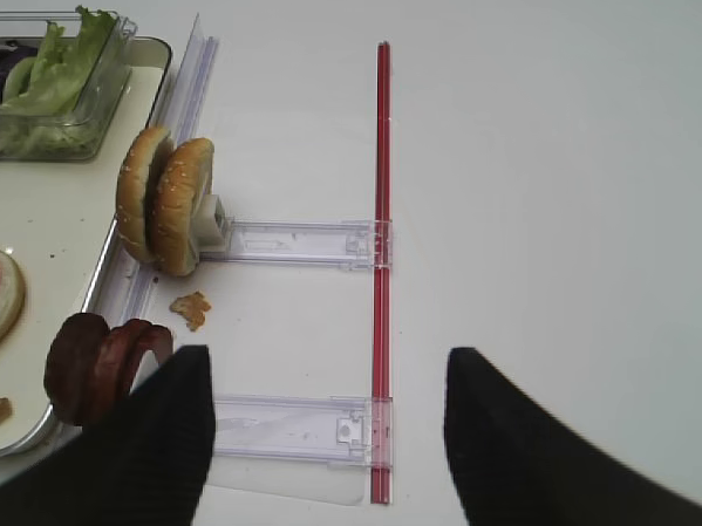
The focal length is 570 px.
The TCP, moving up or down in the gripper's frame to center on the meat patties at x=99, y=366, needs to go 9.4 cm down.
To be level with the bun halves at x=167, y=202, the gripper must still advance 22.1 cm.
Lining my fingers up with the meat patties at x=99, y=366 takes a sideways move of 11.5 cm left.
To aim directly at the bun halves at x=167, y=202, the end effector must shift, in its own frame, down.
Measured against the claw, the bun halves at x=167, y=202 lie left.
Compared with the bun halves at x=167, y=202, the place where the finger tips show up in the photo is lower.
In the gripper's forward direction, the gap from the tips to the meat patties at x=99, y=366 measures 14.6 cm.
